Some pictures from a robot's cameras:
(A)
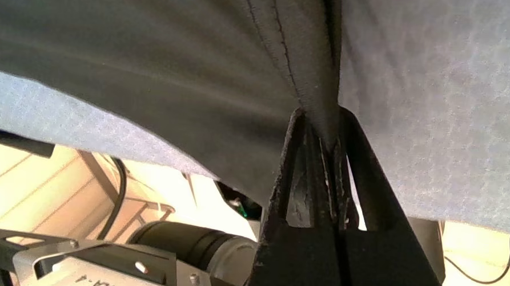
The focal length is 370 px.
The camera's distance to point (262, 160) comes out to 18.3 cm.
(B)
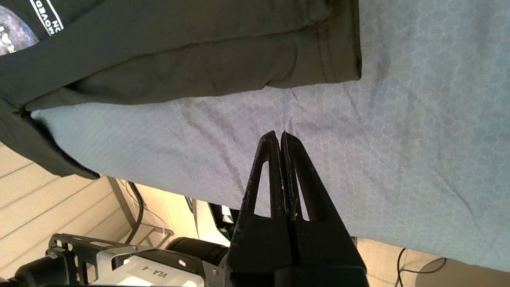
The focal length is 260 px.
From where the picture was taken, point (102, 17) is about 23.8 cm away.
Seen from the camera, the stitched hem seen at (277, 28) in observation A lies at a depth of 11.3 cm.
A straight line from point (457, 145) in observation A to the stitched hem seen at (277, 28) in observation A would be 7.7 cm long.
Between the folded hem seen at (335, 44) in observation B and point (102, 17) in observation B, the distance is 21.7 cm.
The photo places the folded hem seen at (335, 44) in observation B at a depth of 15.7 cm.
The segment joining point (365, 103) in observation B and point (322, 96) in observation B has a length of 3.1 cm.
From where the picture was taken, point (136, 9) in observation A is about 15.4 cm away.
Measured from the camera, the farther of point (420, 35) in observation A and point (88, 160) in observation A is point (88, 160) in observation A.
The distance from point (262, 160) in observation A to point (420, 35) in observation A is 10.0 cm.
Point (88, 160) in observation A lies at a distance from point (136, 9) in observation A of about 166.1 cm.
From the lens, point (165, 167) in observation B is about 33.7 cm away.
